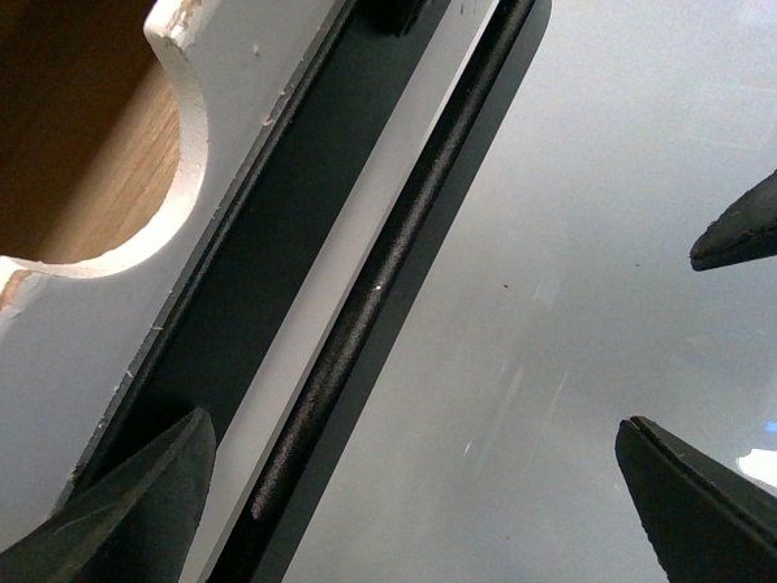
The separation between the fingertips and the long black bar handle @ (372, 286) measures 3 centimeters.
